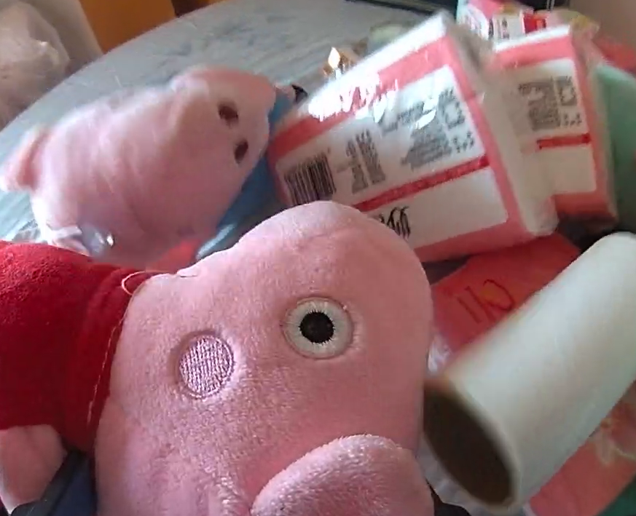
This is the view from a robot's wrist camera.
[INFO] point-to-point distance the red dress near (4,359)–the point at (401,319): 9.4 cm.
[INFO] sensor-to-point at (401,319) distance: 9.9 cm.
[INFO] d_depth(the point at (119,77), the point at (295,267)): 35.4 cm.
[INFO] camera range to the red dress near (4,359): 8.6 cm.
[INFO] the point at (28,483) z-depth: 7.6 cm.
[INFO] the point at (335,223) camera depth: 10.9 cm.
[INFO] depth reading for the point at (6,495): 7.3 cm.
[INFO] depth of the point at (24,355): 8.8 cm.
